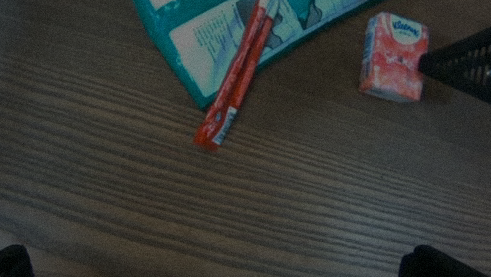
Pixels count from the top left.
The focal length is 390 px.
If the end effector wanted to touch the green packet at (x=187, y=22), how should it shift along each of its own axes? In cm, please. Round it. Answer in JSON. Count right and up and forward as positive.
{"right_cm": -3, "up_cm": 1, "forward_cm": 25}
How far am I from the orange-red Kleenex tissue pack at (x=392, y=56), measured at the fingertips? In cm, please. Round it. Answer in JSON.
{"answer_cm": 31}
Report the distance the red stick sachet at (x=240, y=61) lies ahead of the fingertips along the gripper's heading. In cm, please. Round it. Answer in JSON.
{"answer_cm": 23}
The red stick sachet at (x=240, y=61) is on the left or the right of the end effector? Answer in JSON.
{"answer": "right"}
